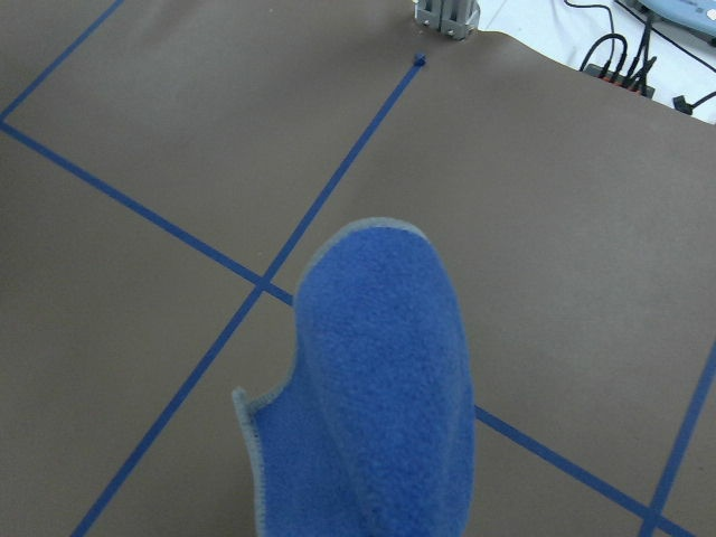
**how far away is the spot at column 477, row 154 from the spot at column 59, row 368
Report lengths in millimetres.**
473 mm

**Does the spot at column 427, row 84 appear closer to the camera than the spot at column 59, row 368 in this picture? True or false?**
false

**Find the depth of the spot at column 226, row 181. Report lengths in millimetres.**
565 mm

**depth of the spot at column 652, row 53
Report lengths in millimetres.**
664 mm

**How far apart, point to point, are the spot at column 545, row 27 and the spot at column 427, row 84? Report lengths in millimetres.**
248 mm

**Is the spot at column 477, row 154 in excess of 800 mm from the lens? True or false?**
false

**What is the distance between the camera and the spot at column 545, row 27? Report lengths in millimetres.**
718 mm

